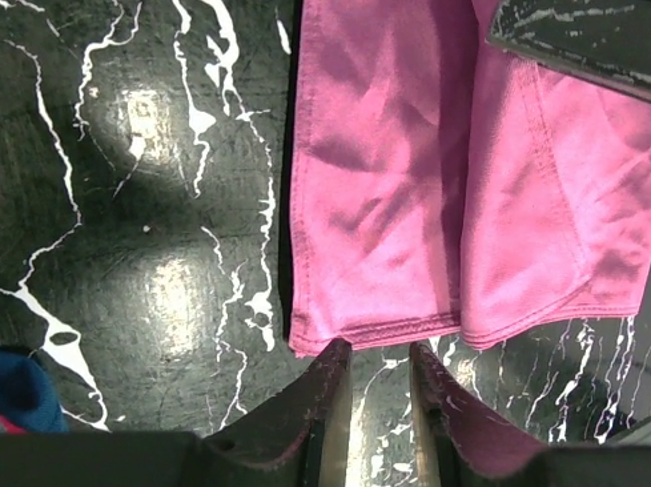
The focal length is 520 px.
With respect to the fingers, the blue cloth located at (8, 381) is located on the left.
